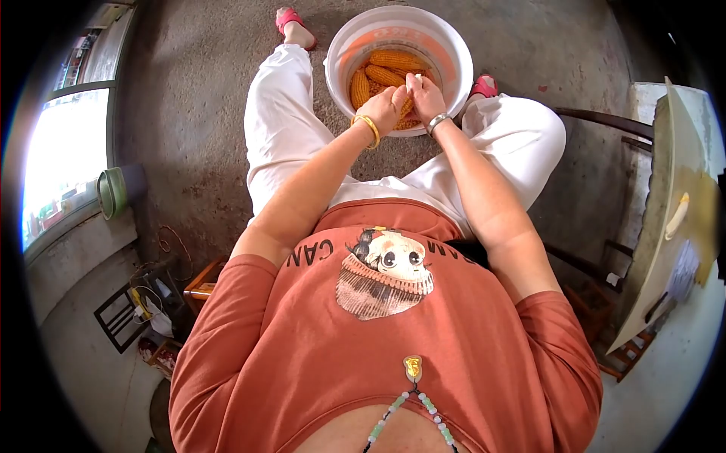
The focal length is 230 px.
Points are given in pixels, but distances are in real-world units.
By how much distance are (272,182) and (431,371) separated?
38.9 cm

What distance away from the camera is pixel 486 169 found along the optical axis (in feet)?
1.06

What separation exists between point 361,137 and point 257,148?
0.21m

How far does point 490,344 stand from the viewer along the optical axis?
6.30 inches

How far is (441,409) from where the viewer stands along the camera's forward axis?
0.13 m

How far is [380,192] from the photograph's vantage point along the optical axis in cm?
35.4

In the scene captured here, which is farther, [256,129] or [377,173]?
[377,173]

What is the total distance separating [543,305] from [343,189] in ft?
1.08

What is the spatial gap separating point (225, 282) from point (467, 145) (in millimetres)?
387

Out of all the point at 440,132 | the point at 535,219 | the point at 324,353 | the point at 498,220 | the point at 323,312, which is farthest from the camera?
the point at 535,219

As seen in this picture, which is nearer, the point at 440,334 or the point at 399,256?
the point at 440,334

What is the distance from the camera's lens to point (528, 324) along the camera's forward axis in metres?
0.20

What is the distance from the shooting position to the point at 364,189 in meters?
0.36

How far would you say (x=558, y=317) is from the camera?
0.575 ft

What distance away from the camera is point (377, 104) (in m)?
0.34

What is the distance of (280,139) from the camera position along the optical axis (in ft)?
1.24

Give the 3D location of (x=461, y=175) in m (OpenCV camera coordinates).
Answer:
(0.130, -0.085, 0.342)

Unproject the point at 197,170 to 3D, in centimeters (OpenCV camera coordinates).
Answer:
(-79.6, -26.1, 77.1)

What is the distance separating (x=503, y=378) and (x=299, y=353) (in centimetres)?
15.9

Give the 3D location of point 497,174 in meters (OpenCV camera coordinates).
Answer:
(0.184, -0.086, 0.320)

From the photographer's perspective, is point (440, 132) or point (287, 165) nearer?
point (440, 132)

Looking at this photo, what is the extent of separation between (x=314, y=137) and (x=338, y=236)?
0.26m

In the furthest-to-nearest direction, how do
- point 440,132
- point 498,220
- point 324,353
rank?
point 440,132 → point 498,220 → point 324,353
